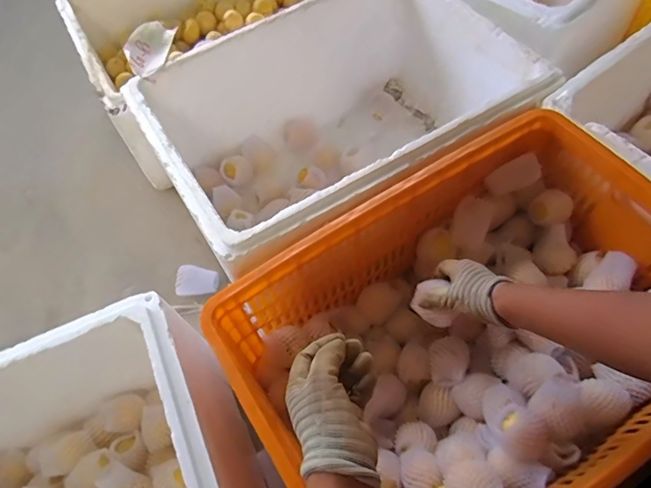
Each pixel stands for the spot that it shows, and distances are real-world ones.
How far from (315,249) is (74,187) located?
2.430 feet

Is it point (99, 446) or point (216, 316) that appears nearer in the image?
point (216, 316)

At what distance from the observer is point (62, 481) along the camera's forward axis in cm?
70.7

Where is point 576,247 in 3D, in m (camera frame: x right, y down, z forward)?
(0.415, 0.010, 0.793)

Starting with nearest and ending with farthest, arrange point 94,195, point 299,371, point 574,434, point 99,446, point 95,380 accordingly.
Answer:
point 299,371 → point 574,434 → point 99,446 → point 95,380 → point 94,195

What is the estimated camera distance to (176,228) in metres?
0.99

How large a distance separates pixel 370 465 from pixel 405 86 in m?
0.95

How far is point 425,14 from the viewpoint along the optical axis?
946 mm

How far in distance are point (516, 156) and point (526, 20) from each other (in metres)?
0.27

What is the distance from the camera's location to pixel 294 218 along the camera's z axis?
651mm

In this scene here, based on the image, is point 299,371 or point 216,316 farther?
point 216,316

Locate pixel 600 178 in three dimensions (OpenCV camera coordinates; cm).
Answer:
(39.3, -9.0, 69.4)

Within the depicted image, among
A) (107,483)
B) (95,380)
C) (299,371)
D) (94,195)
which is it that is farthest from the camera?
(94,195)

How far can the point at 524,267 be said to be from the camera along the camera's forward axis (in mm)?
732

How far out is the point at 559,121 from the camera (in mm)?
708

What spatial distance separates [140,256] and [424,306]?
61.8 centimetres

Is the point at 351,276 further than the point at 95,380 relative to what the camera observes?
No

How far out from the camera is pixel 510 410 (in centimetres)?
54.7

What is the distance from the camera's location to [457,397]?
2.172ft

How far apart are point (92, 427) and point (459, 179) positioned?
0.70 m

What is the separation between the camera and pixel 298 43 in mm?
987

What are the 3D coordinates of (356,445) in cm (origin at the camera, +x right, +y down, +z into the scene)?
(2.4, 15.8, 36.2)

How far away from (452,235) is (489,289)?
0.22 meters
